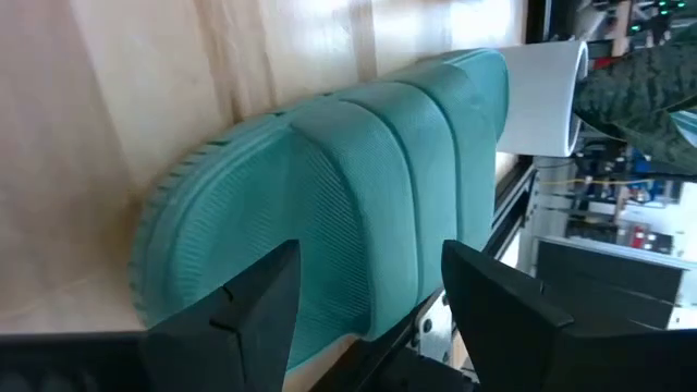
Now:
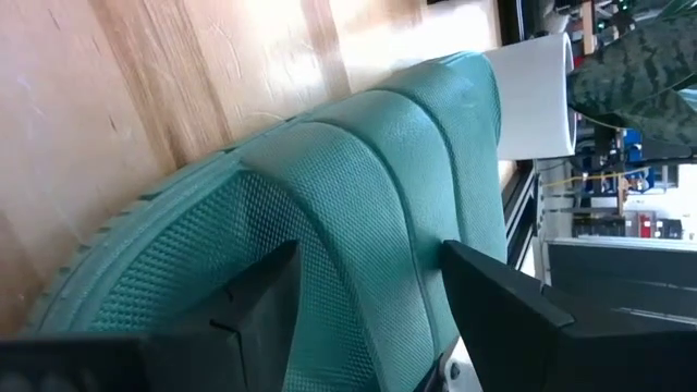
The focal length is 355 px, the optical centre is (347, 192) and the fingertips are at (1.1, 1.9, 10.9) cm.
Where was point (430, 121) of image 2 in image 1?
[442, 117]
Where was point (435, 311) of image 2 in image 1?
[424, 268]
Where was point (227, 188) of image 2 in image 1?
[279, 146]
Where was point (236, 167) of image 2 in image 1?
[287, 129]
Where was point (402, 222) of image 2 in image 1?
[410, 196]
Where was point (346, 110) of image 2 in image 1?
[374, 95]
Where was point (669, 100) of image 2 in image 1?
[662, 120]
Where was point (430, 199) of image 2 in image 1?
[435, 184]
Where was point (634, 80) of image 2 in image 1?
[635, 96]
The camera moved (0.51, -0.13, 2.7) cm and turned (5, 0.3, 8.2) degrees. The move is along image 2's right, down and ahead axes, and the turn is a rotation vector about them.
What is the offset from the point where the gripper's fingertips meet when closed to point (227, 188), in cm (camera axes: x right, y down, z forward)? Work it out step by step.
In image 1: (279, 146)
Lens distortion: small
Corrected for the turn = (279, 146) rotated by (-5, -0.3, -8.2) degrees = (274, 187)
Shift in x = 274 - 227 = 47 px
Pixels from centre = 274 - 347 = -73 px
Depth = (focal length · move right - pixels from centre · move ahead) / shift = (355 · 0.51 - (-73) · 2.7) / 47 = (181.05 - (-197.1)) / 47 = 378.15 / 47 = 8.0 cm
Right of the camera = (x - centre x) · depth / focal length = (227 - 347) · 8.0 / 355 = -2.7 cm
Down from the camera = (y - centre y) · depth / focal length = (188 - 192) · 8.0 / 355 = -0.1 cm
From the fingertips = (right, down, depth) - fingertips = (-2.7, -0.1, 8.0) - (1.1, 1.9, 10.9) = (-3.8, -2.0, -2.9) cm
If I closed now, would that point be between the fingertips? no
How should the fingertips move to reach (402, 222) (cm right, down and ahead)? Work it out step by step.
In image 1: (410, 196)
Lens distortion: small
Corrected for the turn = (410, 196) rotated by (-5, -0.3, -8.2) degrees = (410, 218)
Shift in x = 410 - 402 = 8 px, too small to triangulate
Estimated depth ≈ 10.6 cm
Right of the camera = (x - centre x) · depth / focal length = (402 - 347) · 10.6 / 355 = 1.6 cm
Down from the camera = (y - centre y) · depth / focal length = (222 - 192) · 10.6 / 355 = 0.9 cm
From the fingertips = (right, down, depth) - fingertips = (1.6, 0.9, 10.6) - (1.1, 1.9, 10.9) = (0.5, -1.0, -0.3) cm
If I closed now, would that point be between the fingertips? maybe
